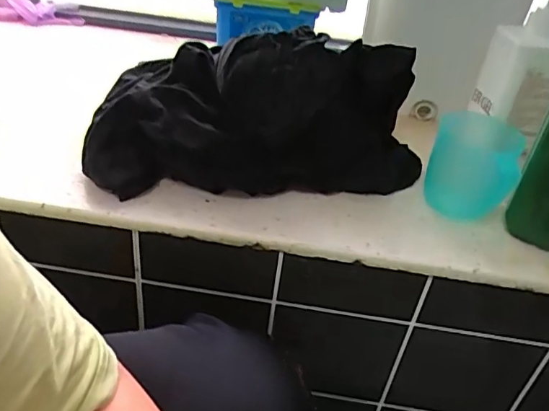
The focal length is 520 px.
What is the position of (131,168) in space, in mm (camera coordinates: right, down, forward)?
(-140, -36, 502)

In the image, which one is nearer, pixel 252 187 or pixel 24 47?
pixel 252 187

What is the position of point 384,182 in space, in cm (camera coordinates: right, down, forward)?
(12.3, -2.6, 58.0)

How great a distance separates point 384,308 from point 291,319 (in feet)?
0.335

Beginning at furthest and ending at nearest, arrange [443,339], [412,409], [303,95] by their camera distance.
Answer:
[412,409] > [443,339] > [303,95]

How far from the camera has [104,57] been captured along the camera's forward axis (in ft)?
3.303

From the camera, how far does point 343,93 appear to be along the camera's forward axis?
0.523 m

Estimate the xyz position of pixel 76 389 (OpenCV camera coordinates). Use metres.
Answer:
(-0.114, 0.106, 0.296)

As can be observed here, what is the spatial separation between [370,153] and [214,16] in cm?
38.7

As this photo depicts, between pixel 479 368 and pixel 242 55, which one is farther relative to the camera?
pixel 479 368

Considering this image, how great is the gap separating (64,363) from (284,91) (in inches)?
12.13

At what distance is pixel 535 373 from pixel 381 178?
273mm

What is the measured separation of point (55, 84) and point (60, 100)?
0.034 metres

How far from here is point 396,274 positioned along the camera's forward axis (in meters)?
0.509

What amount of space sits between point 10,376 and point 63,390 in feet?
0.113

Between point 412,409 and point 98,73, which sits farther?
point 98,73

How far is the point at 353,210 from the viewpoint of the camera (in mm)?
557

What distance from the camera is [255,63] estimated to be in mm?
493

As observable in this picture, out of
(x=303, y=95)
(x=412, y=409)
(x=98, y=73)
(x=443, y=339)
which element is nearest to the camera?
(x=303, y=95)

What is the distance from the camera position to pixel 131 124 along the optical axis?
0.532 meters

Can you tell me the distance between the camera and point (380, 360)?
591 millimetres

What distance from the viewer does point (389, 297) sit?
1.744 ft

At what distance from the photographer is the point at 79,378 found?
300 millimetres
